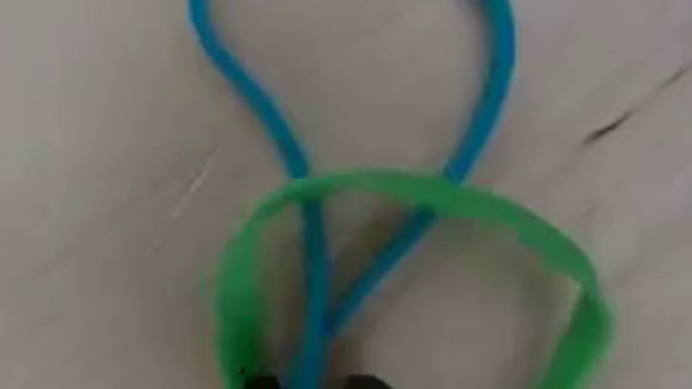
Prompt: Work out how far the spot at (x=209, y=358) is from the camera's viewpoint. Measure in m. Just the number.
Response: 0.097

Prompt: Guess how far the spot at (x=11, y=81) is from the lens. Measure in m. Just the number.
Response: 0.088

Prompt: Tell me the distance from the camera to the spot at (x=292, y=145). Measure in m. Just the number.
Response: 0.095

Prompt: What's the depth of the spot at (x=338, y=3) in this frame in m? Just the number.
Response: 0.094

Prompt: How much distance separates the camera from the spot at (x=644, y=368) in m? Just the number.
Response: 0.106

